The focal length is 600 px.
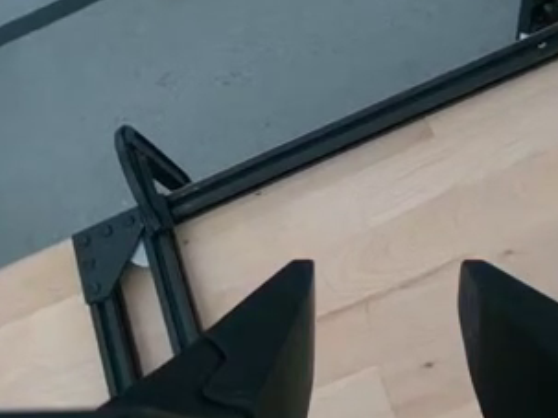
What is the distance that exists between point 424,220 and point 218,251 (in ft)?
0.543

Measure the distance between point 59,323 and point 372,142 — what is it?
29.3 centimetres

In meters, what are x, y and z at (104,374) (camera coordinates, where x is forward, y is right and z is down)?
(0.480, -0.134, 0.128)

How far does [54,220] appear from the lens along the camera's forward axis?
1616mm

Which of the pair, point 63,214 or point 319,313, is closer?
point 319,313

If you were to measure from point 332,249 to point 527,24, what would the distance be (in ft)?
2.652

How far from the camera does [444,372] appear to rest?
16.14 inches

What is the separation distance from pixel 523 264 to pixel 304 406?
0.364 m

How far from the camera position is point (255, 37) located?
1595mm

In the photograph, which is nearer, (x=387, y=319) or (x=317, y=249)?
(x=387, y=319)

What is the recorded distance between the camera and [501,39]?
138.1 centimetres

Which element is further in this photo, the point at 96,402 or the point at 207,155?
the point at 207,155

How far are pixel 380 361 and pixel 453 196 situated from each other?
13.4 centimetres

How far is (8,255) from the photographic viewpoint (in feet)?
5.340

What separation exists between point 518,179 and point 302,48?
46.64 inches

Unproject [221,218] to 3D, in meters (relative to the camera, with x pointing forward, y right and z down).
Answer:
(0.493, -0.045, 0.007)

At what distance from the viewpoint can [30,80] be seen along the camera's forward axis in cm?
178.3

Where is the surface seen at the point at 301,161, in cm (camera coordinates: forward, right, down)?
(47.8, 1.9, -3.9)

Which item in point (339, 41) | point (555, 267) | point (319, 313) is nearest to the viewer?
point (555, 267)

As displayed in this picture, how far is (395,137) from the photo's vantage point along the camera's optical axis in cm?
46.9

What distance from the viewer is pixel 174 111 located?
63.12 inches

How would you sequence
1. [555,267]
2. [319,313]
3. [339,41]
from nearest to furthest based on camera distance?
[555,267] < [319,313] < [339,41]

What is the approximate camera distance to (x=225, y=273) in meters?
0.479
